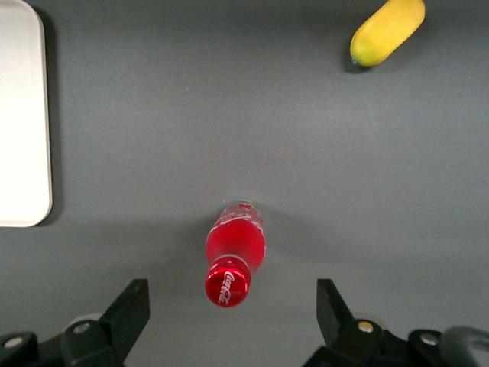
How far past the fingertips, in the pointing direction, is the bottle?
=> I'd say 4.1 cm.
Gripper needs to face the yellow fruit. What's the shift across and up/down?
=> 14.9 cm right and 18.7 cm up, roughly.
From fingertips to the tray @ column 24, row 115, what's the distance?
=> 35.4 cm, roughly.
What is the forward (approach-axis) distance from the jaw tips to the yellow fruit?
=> About 16.4 cm, forward only.
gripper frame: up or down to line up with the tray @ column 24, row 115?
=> Go up.
